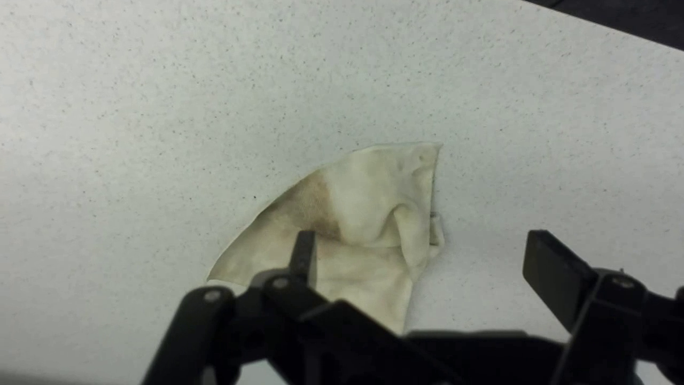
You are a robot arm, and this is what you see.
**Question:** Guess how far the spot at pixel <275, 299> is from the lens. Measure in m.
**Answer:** I'd say 0.108 m.

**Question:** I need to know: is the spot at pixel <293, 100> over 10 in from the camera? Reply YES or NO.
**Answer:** YES

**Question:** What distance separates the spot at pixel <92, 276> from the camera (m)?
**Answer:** I'd estimate 0.469 m.

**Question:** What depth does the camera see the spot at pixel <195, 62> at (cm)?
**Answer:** 35.7 cm or so.

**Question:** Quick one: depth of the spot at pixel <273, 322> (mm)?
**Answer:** Roughly 113 mm from the viewpoint.

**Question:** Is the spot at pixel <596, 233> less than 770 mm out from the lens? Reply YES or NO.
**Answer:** YES

